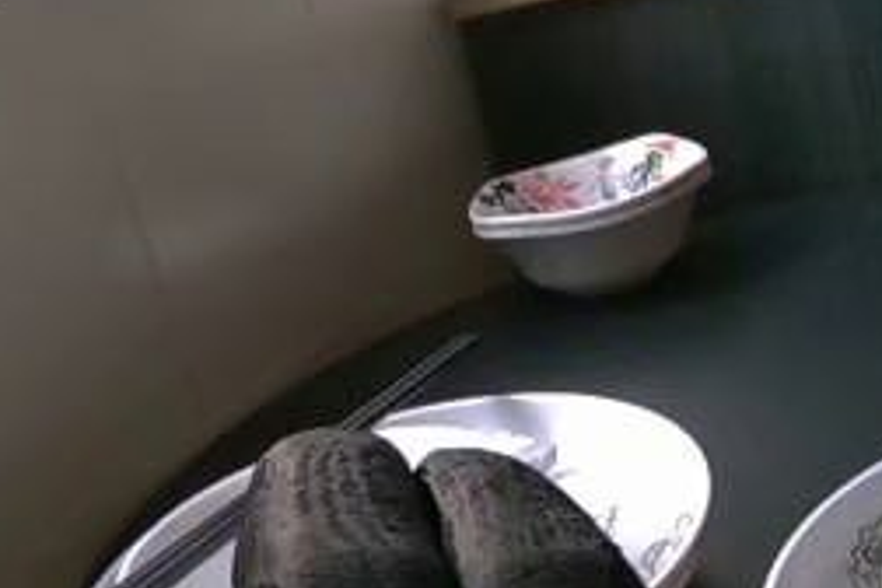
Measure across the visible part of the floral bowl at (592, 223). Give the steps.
True size ≈ 10.0 cm
Opposite edges: (504, 249), (692, 195)
Size in pixels = √((692 - 504)² + (249 - 195)²) = 196 px
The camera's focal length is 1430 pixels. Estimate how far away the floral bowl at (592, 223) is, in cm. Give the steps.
Depth = focal length × true size / size in pixels = 1430 × 10.0 / 196 = 73.0 cm
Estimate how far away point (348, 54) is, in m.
0.838
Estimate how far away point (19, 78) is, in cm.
64.0
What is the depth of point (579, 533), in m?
0.080
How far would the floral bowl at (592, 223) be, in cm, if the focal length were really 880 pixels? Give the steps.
Depth = focal length × true size / size in pixels = 880 × 10.0 / 196 = 44.9 cm
